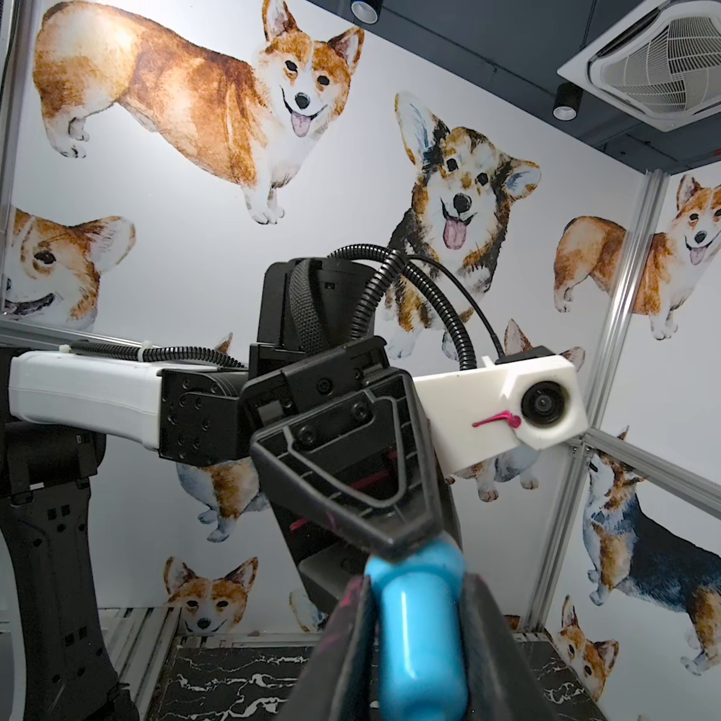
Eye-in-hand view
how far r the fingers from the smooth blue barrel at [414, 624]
16 mm

